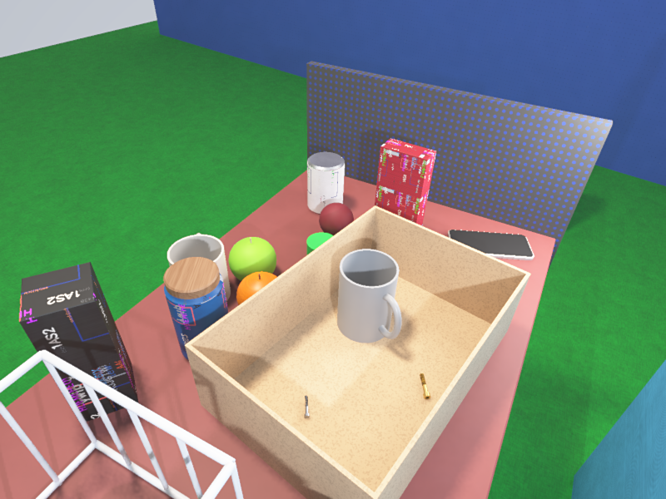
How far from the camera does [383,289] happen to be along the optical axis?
59.8 cm

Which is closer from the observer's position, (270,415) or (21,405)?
(270,415)

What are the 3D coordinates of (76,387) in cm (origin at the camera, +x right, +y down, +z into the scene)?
(-29.6, 16.0, 51.6)

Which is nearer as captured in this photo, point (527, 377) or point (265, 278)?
point (265, 278)

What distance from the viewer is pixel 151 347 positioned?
0.648 metres

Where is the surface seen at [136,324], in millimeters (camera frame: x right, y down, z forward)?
(-298, 115, 680)

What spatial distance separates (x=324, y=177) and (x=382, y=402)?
0.448m

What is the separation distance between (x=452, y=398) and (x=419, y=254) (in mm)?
271

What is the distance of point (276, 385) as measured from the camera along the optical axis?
0.601 metres

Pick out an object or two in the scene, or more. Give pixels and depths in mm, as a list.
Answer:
- ball [335,218]: 822 mm
- mug [368,303]: 610 mm
- jar [194,297]: 547 mm
- box [404,179]: 762 mm

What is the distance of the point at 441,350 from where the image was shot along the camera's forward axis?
65.5 centimetres

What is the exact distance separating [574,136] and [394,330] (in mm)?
477

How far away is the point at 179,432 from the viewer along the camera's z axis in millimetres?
364

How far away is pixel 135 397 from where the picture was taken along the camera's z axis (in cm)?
56.8

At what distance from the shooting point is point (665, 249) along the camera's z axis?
209.8 centimetres

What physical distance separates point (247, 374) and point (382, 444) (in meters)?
0.202

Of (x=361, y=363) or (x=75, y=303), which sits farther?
(x=361, y=363)

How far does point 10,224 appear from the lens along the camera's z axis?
82.59 inches
